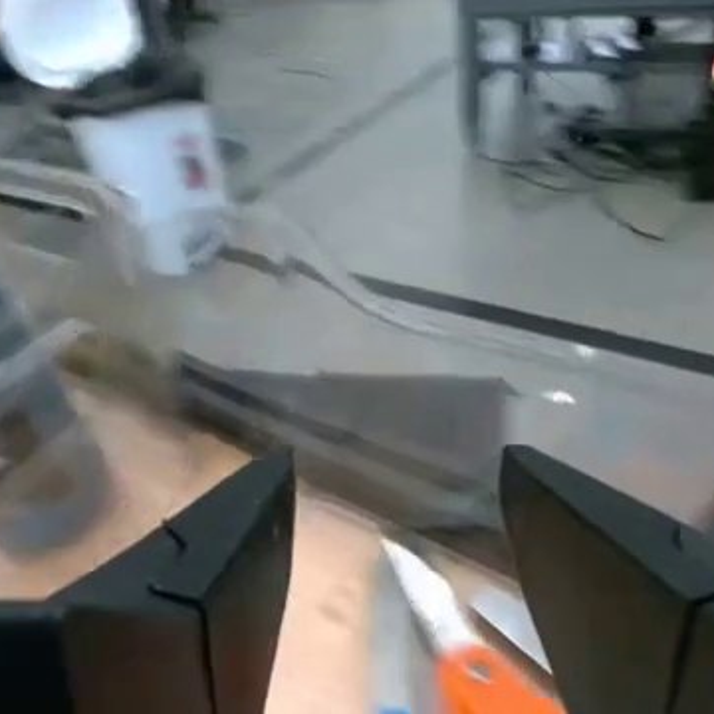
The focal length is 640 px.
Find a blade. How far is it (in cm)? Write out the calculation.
Location: (431, 595)
Edges: (402, 546), (458, 647)
Size in the image = √((458 − 402)² + (647 − 546)²) = 115 px
True size ≈ 3.4 cm
Depth = focal length × true size / size in the image = 640 × 3.4 / 115 = 18.9 cm
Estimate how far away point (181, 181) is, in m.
1.975
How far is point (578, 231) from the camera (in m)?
1.982
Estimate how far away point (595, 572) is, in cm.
7.4
